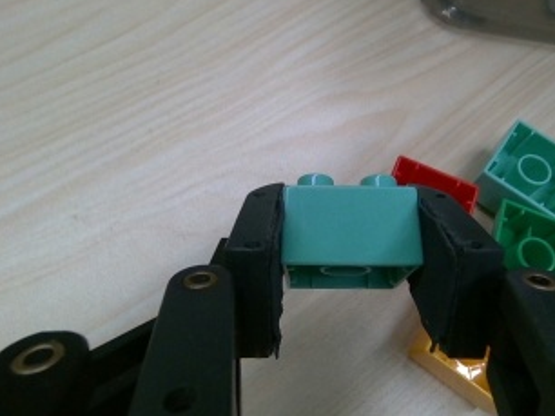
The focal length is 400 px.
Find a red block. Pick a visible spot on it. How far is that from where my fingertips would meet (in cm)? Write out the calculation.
Where the fingertips would meet: pixel (345, 224), depth ≈ 11.4 cm
Red block: pixel (412, 173), depth ≈ 14.8 cm
Ahead = object depth - fingertip depth = 14.8 - 11.4 = 3.4 cm
Right of the fingertips ≈ 2.8 cm
Down from the fingertips ≈ -1.7 cm
Straight-line distance = √(ahead² + right² + down²) = √(3.4² + 2.8² + (-1.7)²) = 4.7 cm
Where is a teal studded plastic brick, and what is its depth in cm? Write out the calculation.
Pixel: (350, 224)
Edge pixels: (351, 186), (351, 286)
Span in pixels = 286 - 186 = 100 px
Physical span ≈ 2.5 cm
Depth = focal length × physical span / span in pixels = 400 × 2.5 / 100 = 10.0 cm
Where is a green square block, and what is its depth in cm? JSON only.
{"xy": [532, 175], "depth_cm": 15.7}
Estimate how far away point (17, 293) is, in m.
0.142
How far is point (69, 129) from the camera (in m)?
0.171
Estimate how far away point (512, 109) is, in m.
0.190
